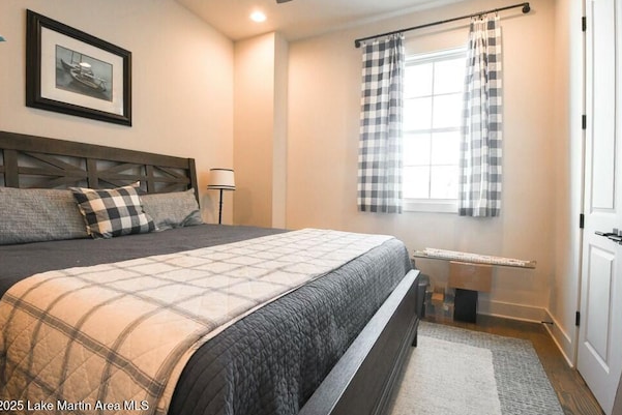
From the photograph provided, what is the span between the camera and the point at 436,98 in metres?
2.96

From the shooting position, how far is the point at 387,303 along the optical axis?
147 cm

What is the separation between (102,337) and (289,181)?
3.01 m

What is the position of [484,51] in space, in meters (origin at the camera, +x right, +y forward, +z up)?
(1.54, 2.61, 1.38)

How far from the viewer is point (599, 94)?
1.61m

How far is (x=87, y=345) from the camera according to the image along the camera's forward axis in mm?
685

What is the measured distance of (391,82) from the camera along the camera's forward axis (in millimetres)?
2970

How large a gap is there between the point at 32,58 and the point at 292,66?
2374mm

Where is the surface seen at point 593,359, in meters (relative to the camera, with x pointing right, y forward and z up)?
(1.52, 1.60, -0.82)

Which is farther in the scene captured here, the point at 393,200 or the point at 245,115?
the point at 245,115

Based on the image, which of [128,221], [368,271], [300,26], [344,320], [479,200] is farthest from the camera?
[300,26]

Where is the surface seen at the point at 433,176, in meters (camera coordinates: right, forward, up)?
(1.22, 2.96, 0.31)

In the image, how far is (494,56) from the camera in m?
2.59

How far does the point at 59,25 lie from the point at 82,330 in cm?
242

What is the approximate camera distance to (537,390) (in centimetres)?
163

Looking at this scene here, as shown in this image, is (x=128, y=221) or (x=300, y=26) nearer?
(x=128, y=221)

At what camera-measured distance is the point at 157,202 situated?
7.90ft

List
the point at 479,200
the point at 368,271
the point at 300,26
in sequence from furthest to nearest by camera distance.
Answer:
the point at 300,26, the point at 479,200, the point at 368,271

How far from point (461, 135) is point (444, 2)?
1.28 meters

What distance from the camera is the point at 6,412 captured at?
2.81 ft

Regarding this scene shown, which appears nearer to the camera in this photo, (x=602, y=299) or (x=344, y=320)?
(x=344, y=320)

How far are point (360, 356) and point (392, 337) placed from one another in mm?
486

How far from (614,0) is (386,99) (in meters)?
1.71
